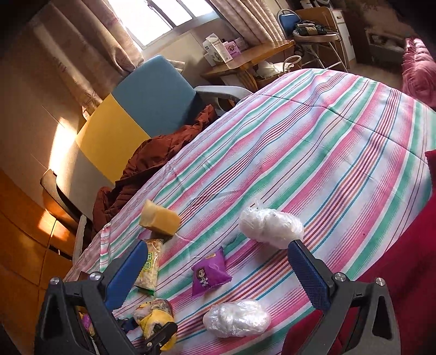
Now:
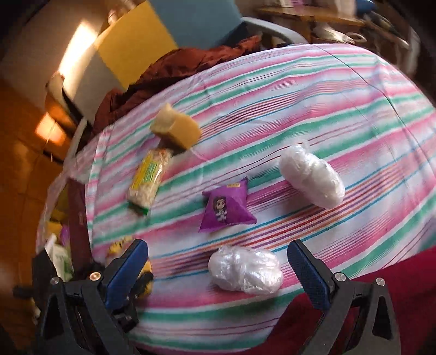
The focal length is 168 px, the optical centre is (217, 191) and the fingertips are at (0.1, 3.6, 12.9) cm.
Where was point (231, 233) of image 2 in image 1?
[220, 293]
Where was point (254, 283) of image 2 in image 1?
[242, 327]
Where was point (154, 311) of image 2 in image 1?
out of view
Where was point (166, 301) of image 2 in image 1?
out of view
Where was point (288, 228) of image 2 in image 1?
[265, 276]
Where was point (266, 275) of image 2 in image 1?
[249, 318]
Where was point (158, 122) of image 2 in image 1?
[143, 218]
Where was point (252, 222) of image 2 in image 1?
[229, 280]
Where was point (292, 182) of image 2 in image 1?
[254, 238]
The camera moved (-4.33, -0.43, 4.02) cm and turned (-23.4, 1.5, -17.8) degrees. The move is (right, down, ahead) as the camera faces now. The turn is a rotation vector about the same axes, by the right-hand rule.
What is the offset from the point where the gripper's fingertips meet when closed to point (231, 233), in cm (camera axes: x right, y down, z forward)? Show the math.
In image 1: (220, 293)
Lens distortion: too large to triangulate
Depth by eye ≈ 18.0 cm
Right of the camera = (x - centre x) * depth / focal length = (231 - 217) * 18.0 / 168 = 1.5 cm
Down from the camera = (y - centre y) * depth / focal length = (233 - 191) * 18.0 / 168 = 4.5 cm
From the fingertips = (right, down, depth) - fingertips = (1.5, 4.5, 18.0) - (0.1, 3.6, 12.9) = (1.4, 0.9, 5.1) cm
If I closed now, would that point be between the fingertips? no
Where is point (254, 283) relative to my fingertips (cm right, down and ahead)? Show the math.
In image 1: (242, 327)
Lens distortion: too large to triangulate
Depth by eye ≈ 12.2 cm
Right of the camera ≈ 3.1 cm
Down from the camera ≈ 7.6 cm
From the fingertips = (right, down, depth) - fingertips = (3.1, 7.6, 12.2) - (0.1, 3.6, 12.9) = (3.0, 4.0, -0.7) cm
If I closed now, would that point be between the fingertips? no
